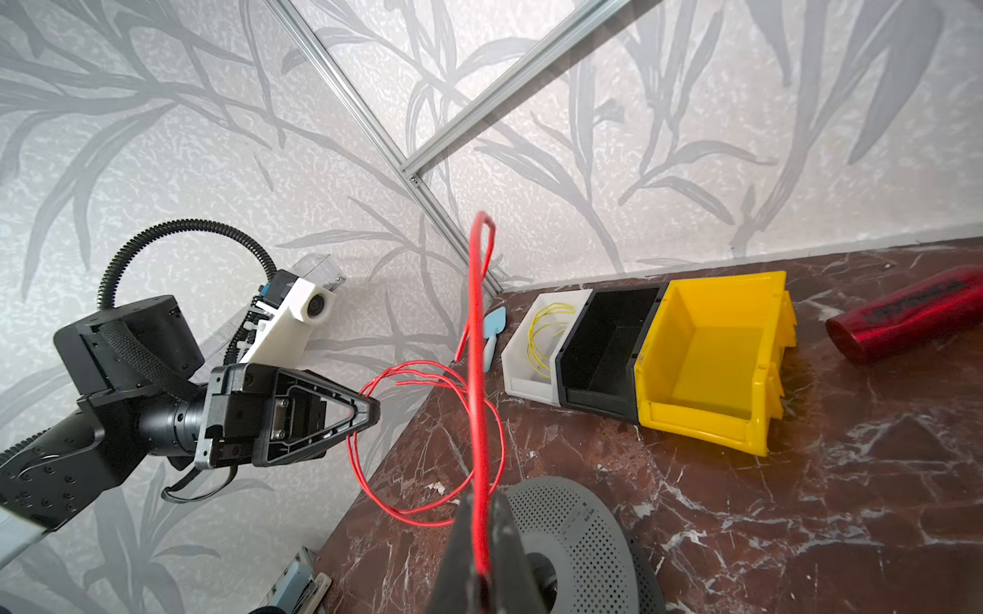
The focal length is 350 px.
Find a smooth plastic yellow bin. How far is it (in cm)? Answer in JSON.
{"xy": [722, 333], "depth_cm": 45.2}
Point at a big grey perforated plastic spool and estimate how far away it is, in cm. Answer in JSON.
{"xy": [568, 527], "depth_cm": 34.2}
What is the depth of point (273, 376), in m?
0.265
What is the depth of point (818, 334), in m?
0.382
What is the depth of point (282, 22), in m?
0.733
